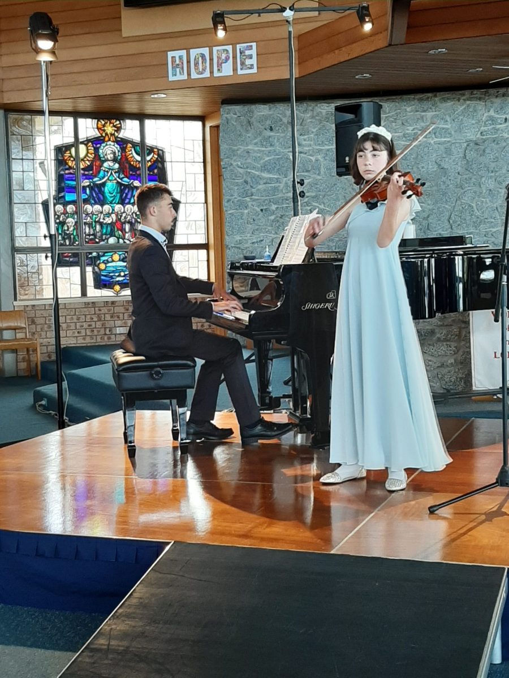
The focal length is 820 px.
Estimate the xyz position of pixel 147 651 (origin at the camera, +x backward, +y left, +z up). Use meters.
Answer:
(-2.23, 0.29, -0.85)

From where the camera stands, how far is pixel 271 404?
5047mm

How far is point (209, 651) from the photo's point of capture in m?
2.21

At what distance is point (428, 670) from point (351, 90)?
7.52m

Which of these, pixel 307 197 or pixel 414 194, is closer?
pixel 414 194

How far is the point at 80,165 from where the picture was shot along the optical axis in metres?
9.98

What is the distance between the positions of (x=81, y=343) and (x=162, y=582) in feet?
25.2

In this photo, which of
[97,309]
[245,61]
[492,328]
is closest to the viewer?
[492,328]

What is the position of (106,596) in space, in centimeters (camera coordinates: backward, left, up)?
(-312, 57, -98)

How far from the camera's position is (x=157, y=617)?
241cm

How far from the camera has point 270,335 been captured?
13.9ft

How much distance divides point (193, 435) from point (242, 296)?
880mm

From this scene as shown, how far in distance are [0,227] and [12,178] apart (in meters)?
0.63

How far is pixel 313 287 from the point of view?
422 cm

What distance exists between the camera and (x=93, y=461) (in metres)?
4.38

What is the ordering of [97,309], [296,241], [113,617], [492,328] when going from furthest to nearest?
1. [97,309]
2. [492,328]
3. [296,241]
4. [113,617]

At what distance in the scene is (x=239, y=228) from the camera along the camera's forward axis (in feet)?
29.8

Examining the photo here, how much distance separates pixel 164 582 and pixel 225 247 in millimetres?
6977

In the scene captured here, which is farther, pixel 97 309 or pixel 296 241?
pixel 97 309

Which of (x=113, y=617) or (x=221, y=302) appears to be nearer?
(x=113, y=617)

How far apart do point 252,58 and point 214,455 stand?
502cm

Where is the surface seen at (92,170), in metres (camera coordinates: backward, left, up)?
(-10.05, 1.99, 2.07)

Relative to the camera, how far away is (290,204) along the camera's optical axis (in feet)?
29.8
